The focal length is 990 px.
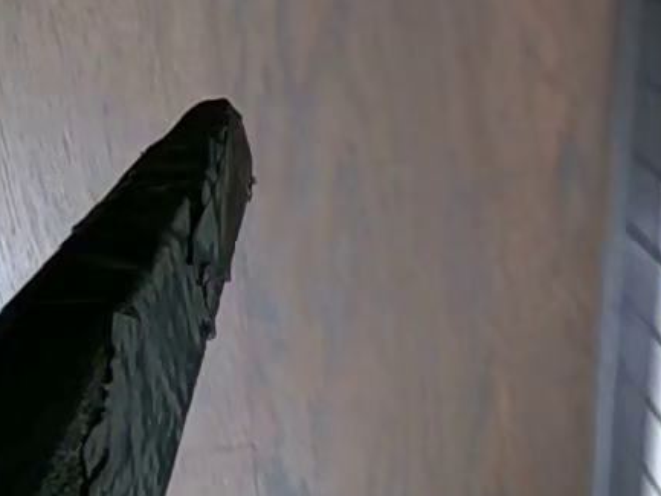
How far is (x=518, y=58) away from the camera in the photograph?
1.601 feet

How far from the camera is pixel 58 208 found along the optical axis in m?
0.500

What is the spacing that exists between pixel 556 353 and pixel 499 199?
106mm

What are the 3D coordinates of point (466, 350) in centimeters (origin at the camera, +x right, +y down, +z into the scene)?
(7.8, 5.8, 55.7)

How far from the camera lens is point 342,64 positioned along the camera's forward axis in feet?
1.585

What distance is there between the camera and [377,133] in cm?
49.9

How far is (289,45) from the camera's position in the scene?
0.477 meters

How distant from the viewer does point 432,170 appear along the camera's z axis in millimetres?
510

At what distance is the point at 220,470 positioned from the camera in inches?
22.56

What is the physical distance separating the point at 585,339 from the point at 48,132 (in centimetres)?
30.5

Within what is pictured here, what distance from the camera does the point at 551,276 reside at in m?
0.542

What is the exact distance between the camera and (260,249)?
519mm

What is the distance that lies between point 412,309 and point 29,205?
197 mm

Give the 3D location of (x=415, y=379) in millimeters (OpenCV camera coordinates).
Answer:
(50, 74, 562)

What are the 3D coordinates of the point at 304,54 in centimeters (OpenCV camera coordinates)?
(-1.0, -9.3, 48.0)
